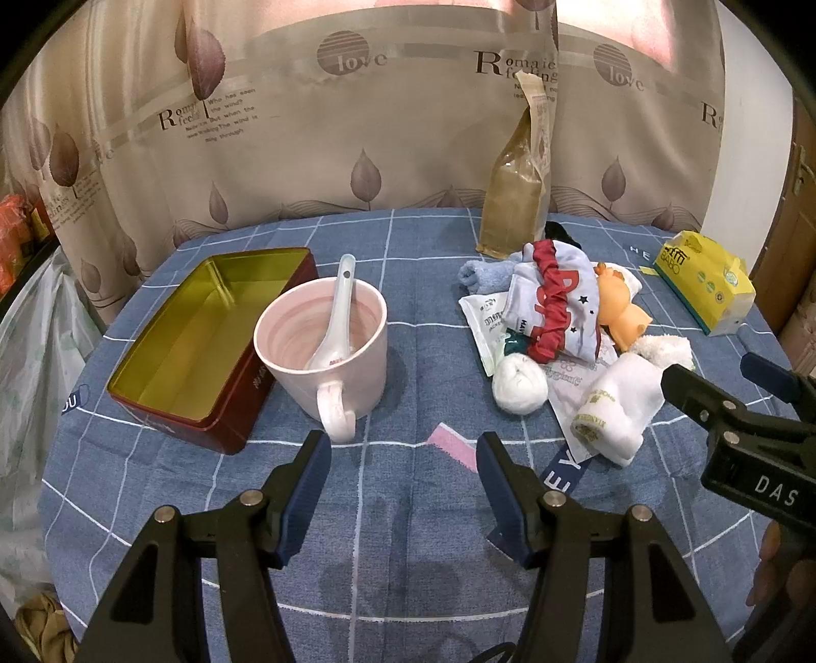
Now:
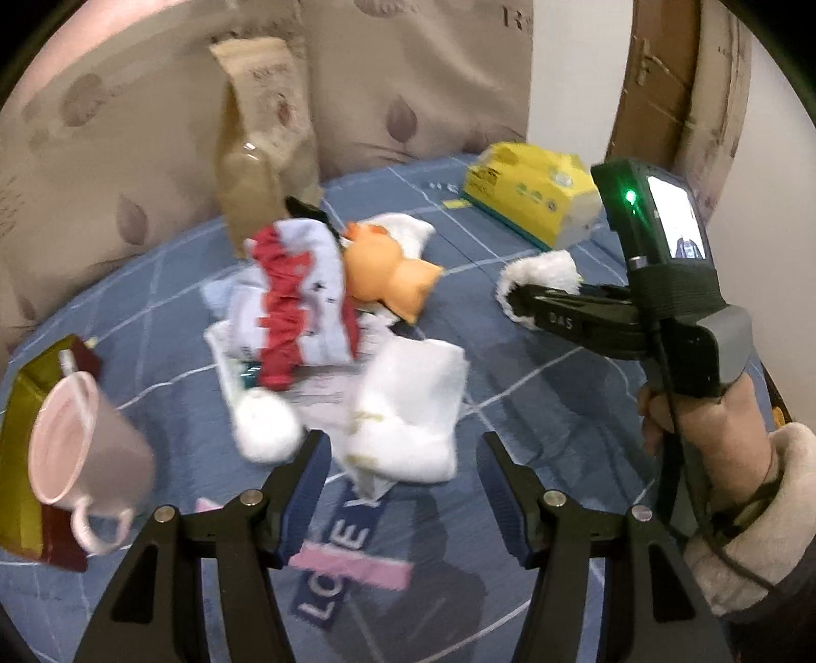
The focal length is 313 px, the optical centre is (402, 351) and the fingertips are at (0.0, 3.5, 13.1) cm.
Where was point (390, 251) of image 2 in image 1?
[625, 293]
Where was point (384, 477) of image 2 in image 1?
[594, 447]
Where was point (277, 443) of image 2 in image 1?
[531, 398]
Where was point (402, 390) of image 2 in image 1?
[629, 388]
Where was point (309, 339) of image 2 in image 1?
[571, 333]
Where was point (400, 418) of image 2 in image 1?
[622, 407]
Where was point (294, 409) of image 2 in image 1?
[546, 378]
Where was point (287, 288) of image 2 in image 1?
[558, 291]
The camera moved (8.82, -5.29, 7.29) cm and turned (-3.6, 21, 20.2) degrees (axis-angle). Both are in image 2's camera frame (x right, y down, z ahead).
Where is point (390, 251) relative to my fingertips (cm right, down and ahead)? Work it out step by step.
Same point in image 1: (625, 293)
Lens distortion: too large to triangulate
Depth by eye: about 21.3 cm
Right of the camera: about -0.8 cm
Down from the camera: about -7.1 cm
Offset = (right, down, depth) - fingertips = (-0.8, -7.1, 21.3) - (0.0, 3.5, 13.1) = (-0.8, -10.6, 8.2) cm
Is that point where the fingertips would close? no
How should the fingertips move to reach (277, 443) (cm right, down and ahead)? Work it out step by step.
Same point in image 1: (531, 398)
Lens distortion: too large to triangulate
Depth by eye: about 16.3 cm
Right of the camera: about -7.1 cm
Down from the camera: about 5.2 cm
Offset = (right, down, depth) - fingertips = (-7.1, 5.2, 16.3) - (0.0, 3.5, 13.1) = (-7.1, 1.7, 3.2) cm
Is that point where the fingertips would close? no
